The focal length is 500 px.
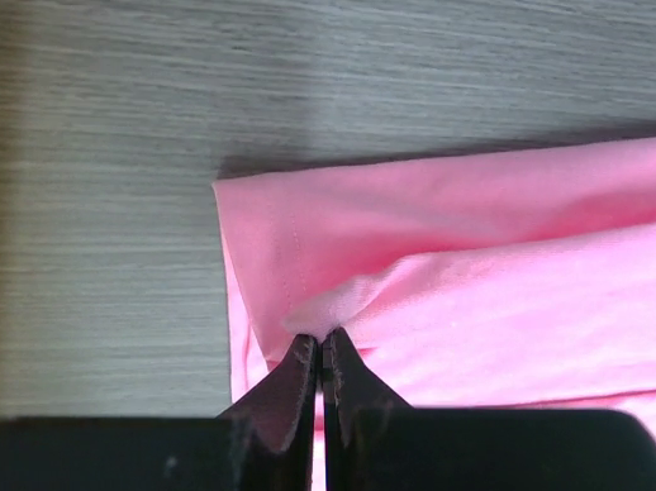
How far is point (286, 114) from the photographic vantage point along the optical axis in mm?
173

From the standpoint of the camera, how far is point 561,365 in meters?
0.247

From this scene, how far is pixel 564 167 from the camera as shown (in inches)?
7.75

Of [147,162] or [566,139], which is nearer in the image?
[147,162]

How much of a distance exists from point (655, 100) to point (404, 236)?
4.40 inches

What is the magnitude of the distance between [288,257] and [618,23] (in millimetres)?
146

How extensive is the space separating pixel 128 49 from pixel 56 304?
100 millimetres

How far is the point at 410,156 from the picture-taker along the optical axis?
0.616ft

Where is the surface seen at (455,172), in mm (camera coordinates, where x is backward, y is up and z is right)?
(-191, 28, 49)

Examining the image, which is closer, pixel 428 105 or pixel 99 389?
pixel 428 105

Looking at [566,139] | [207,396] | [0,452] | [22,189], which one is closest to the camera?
[0,452]

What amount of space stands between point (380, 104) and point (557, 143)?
75mm

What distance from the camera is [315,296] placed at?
0.191 m

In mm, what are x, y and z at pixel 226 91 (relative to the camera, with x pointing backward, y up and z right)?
(-166, 51, -34)

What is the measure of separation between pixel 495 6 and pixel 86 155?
0.146 meters

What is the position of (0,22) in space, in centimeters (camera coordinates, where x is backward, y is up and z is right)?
(-14.7, 6.5, -9.5)

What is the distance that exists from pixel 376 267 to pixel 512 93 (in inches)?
3.23

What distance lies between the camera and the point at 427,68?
174 mm

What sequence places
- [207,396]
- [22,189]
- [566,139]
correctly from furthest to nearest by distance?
[207,396] → [566,139] → [22,189]

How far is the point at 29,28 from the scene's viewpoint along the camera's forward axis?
149 mm

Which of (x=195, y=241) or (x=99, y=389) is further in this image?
(x=99, y=389)

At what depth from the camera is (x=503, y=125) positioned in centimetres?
18.8

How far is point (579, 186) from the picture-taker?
0.658 feet
